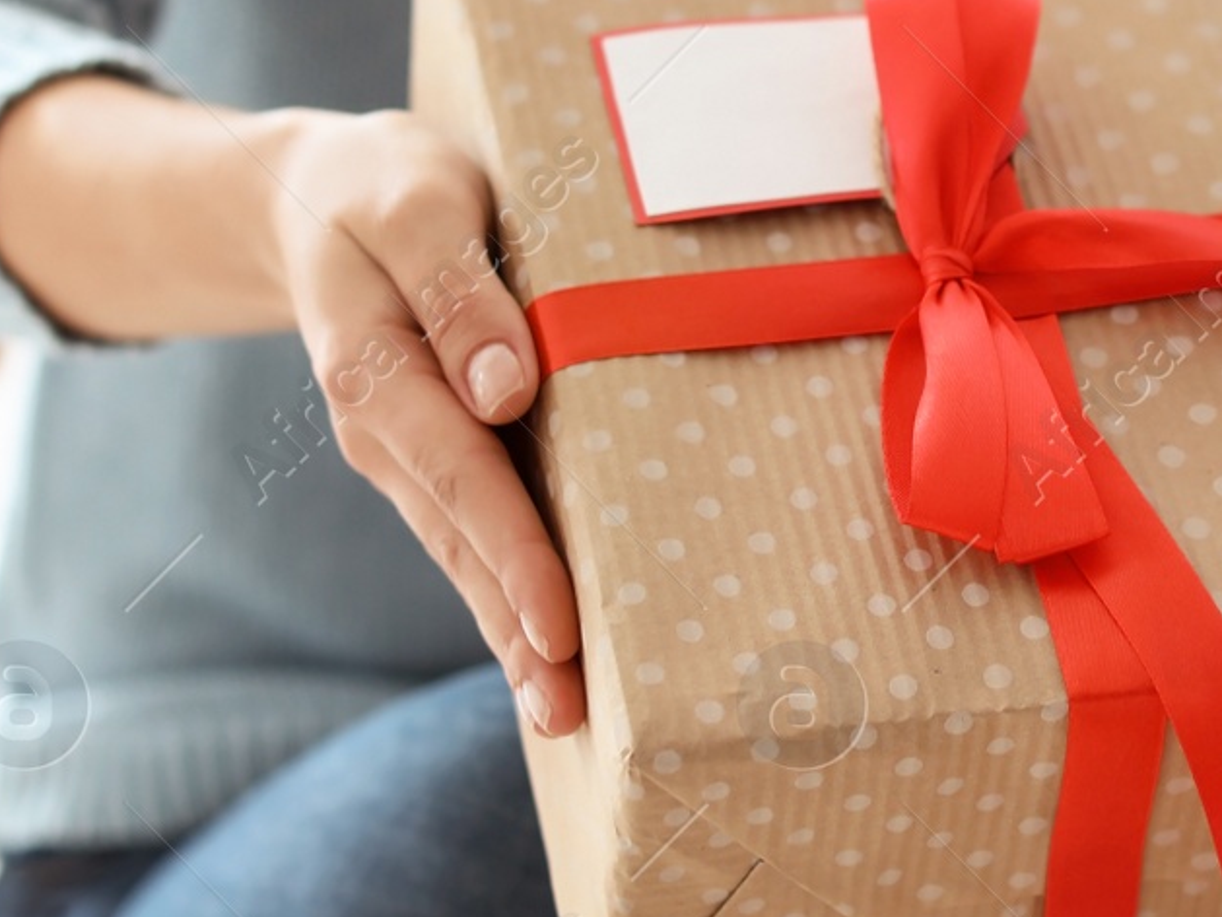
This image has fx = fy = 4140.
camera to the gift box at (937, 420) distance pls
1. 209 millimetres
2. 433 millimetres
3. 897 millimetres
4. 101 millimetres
3
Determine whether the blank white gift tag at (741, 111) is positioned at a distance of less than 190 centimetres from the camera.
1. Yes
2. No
1
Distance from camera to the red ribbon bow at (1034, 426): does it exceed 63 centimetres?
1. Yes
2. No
1
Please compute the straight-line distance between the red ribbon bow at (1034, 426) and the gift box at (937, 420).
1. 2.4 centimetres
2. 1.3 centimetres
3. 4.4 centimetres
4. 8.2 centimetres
1
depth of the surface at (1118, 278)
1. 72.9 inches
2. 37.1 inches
2
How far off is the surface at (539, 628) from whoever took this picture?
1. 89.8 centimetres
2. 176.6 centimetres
1
